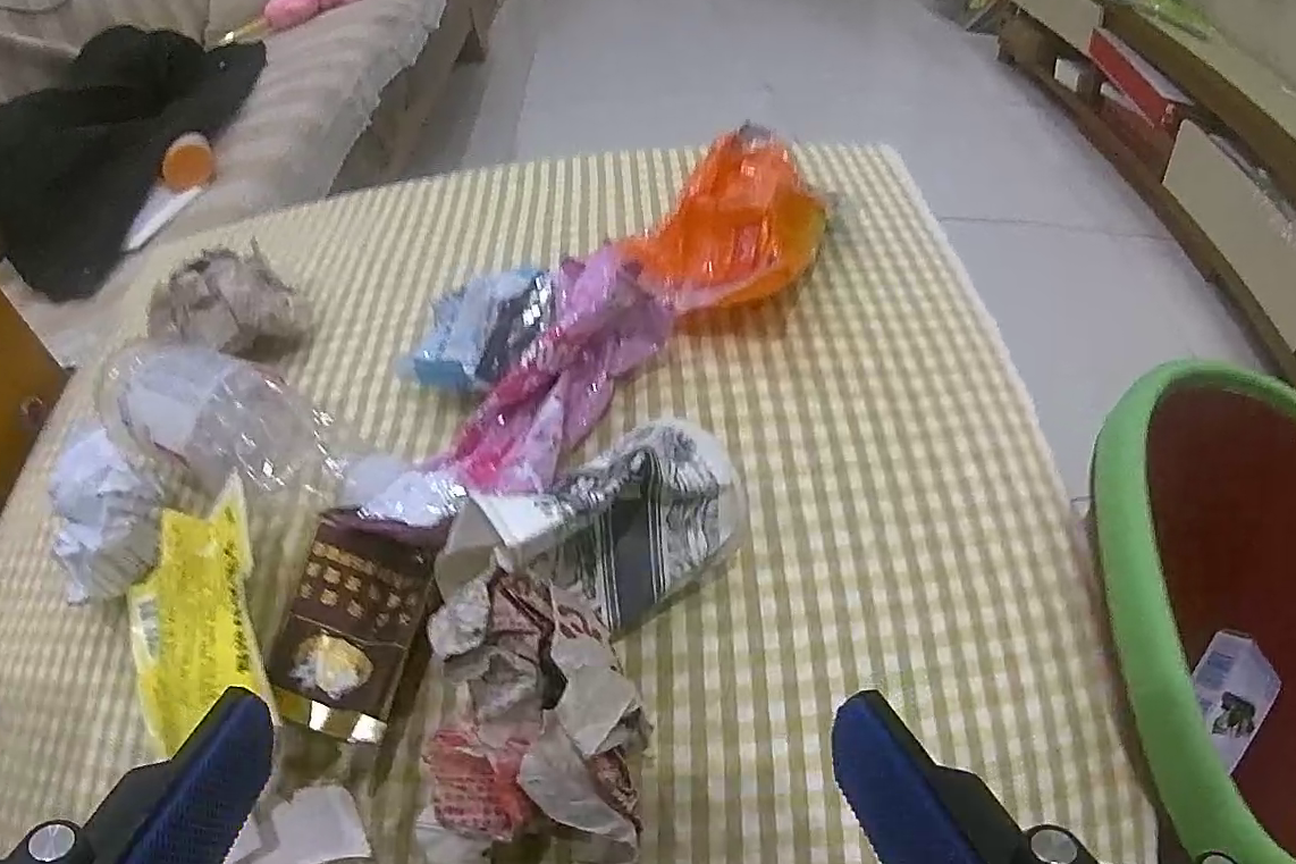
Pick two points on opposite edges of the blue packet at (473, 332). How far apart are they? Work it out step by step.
Physical size ≈ 6.8 cm
Opposite edges: (424, 385), (535, 267)
Size in pixels = √((535 − 424)² + (385 − 267)²) = 162 px
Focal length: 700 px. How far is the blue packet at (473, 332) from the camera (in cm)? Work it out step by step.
Depth = focal length × physical size / size in pixels = 700 × 6.8 / 162 = 29.4 cm
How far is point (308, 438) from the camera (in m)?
0.254
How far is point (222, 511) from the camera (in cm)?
23.9
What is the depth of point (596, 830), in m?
0.160
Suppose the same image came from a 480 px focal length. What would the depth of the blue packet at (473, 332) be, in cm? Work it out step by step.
Depth = focal length × physical size / size in pixels = 480 × 6.8 / 162 = 20.1 cm
